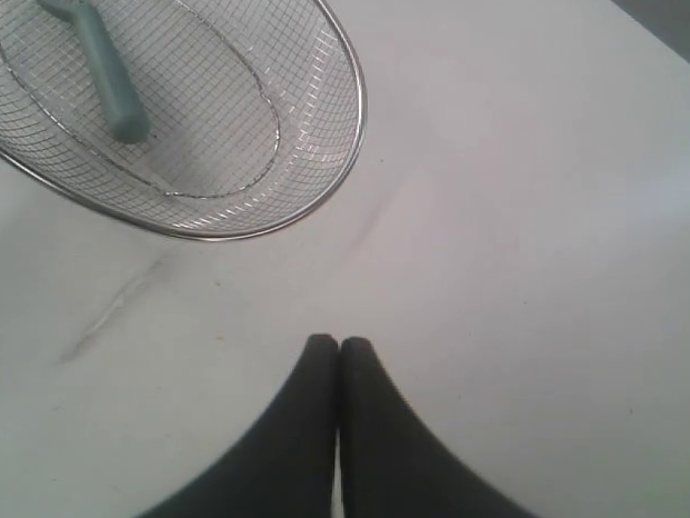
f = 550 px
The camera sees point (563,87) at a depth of 481 mm.
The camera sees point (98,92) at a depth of 353 mm.
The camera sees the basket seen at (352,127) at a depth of 362 mm.
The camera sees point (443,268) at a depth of 404 mm.
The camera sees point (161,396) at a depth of 331 mm.
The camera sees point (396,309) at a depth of 386 mm.
